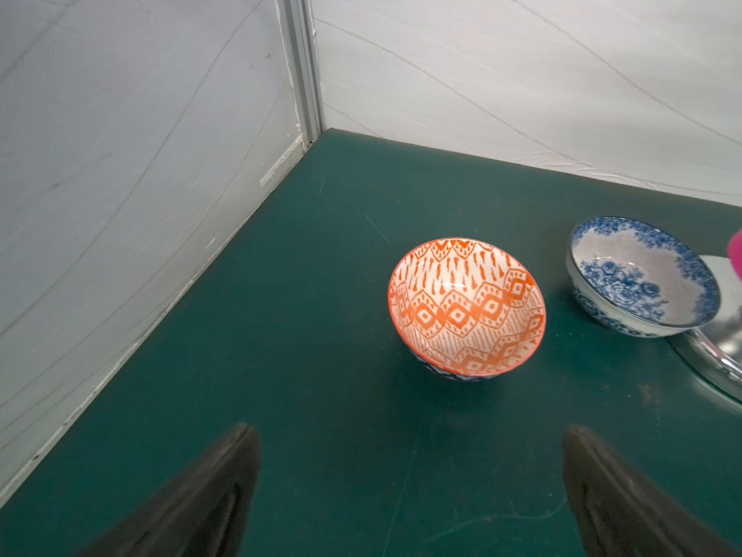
From the end effector fingertips to the blue-and-white bowl near [641, 276] it is 29.4 cm.
Distance from the fingertips to the orange patterned bowl near [466, 309]: 17.7 cm.
